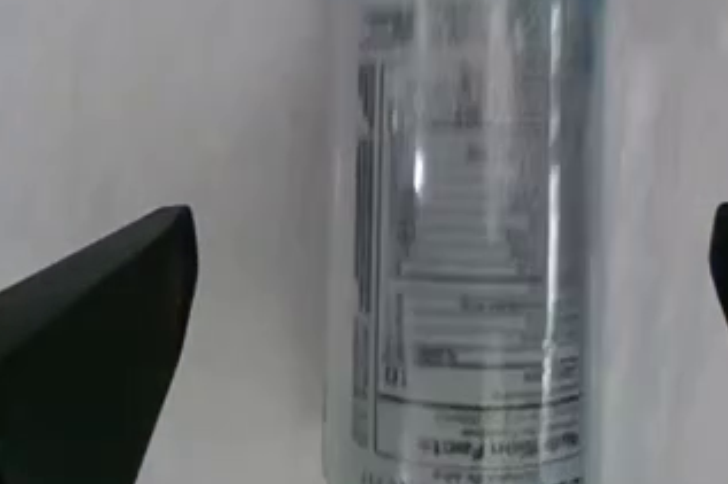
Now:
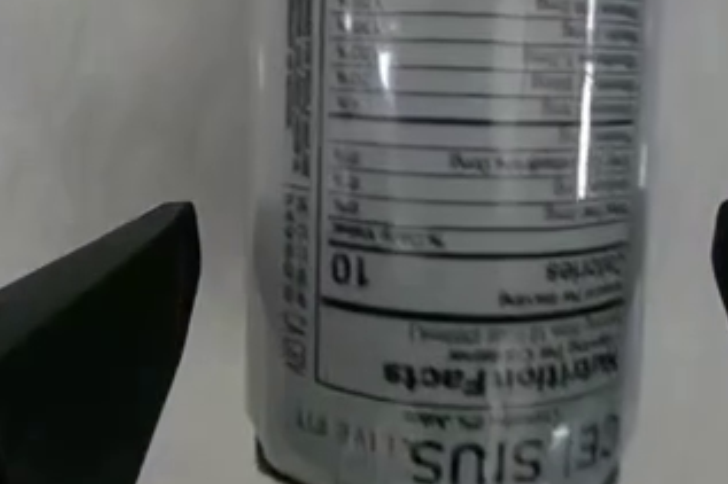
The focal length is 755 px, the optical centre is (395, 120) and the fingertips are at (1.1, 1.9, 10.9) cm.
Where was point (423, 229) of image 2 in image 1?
[444, 348]
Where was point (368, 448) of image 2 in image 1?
out of view
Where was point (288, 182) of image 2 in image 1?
[356, 315]
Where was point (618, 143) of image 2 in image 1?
[572, 289]
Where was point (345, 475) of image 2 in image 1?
out of view
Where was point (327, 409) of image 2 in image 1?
[382, 471]
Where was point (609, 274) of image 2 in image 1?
[568, 378]
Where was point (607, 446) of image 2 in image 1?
out of view
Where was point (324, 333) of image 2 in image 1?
[380, 418]
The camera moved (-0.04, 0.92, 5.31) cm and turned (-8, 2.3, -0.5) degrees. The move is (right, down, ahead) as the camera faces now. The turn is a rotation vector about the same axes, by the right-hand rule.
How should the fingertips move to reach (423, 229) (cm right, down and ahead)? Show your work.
In image 1: (444, 348)
Lens distortion: small, but the point shifts too little to triangulate reliably
Estimated depth ≈ 8.5 cm
Right of the camera = (x - centre x) · depth / focal length = (423 - 395) · 8.5 / 755 = 0.3 cm
Down from the camera = (y - centre y) · depth / focal length = (229 - 120) · 8.5 / 755 = 1.2 cm
Offset = (right, down, depth) - fingertips = (0.3, 1.2, 8.5) - (1.1, 1.9, 10.9) = (-0.8, -0.7, -2.4) cm
Is that point where the fingertips would close? maybe
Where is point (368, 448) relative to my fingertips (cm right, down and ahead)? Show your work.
In image 1: out of view, so can't triangulate
Estimated depth ≈ 9.0 cm
Right of the camera = (x - centre x) · depth / focal length = (368 - 395) · 9.0 / 755 = -0.3 cm
Down from the camera = (y - centre y) · depth / focal length = (448 - 120) · 9.0 / 755 = 3.9 cm
Offset = (right, down, depth) - fingertips = (-0.3, 3.9, 9.0) - (1.1, 1.9, 10.9) = (-1.4, 2.0, -1.9) cm
Is that point where the fingertips would close? maybe
